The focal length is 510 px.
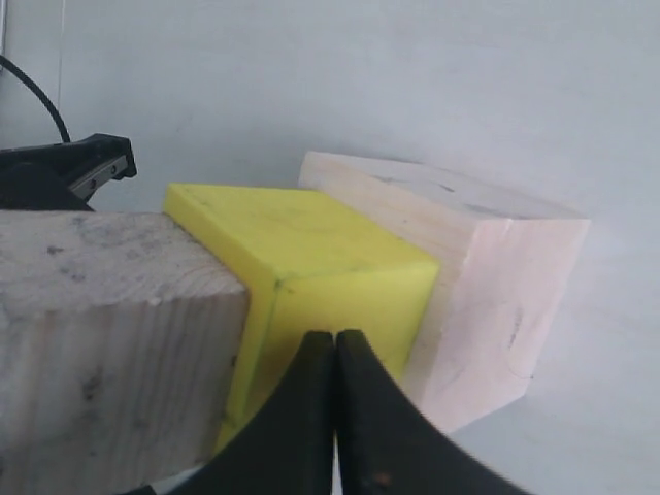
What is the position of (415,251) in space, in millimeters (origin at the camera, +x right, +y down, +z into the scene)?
(26, 7, 150)

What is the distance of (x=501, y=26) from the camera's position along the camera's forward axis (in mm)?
221

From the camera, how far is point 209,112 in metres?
0.403

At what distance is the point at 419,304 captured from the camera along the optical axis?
0.481 ft

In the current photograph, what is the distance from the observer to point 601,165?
19.3 centimetres

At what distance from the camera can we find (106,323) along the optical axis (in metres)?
0.094

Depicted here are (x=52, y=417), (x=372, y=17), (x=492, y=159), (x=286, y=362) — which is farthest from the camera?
(x=372, y=17)

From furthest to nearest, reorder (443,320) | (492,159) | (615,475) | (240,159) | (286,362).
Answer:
(240,159)
(492,159)
(615,475)
(443,320)
(286,362)

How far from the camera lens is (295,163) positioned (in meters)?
0.327

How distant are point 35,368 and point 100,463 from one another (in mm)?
28

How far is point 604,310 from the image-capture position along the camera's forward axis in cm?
19.2

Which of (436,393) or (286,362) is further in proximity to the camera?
(436,393)

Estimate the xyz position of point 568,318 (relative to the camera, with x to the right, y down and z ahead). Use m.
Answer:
(0.095, 0.036, 0.201)

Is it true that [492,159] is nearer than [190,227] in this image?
No

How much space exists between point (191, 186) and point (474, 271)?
0.286 ft

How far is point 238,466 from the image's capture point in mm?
66

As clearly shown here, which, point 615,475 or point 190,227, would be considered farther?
point 615,475

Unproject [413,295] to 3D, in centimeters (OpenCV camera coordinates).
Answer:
(2.4, 1.9, 14.3)

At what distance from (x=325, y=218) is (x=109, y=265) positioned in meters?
0.068

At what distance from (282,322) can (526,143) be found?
150 mm

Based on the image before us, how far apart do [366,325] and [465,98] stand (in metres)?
0.144

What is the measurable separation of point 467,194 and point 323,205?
55 mm

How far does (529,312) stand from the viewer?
0.187 metres
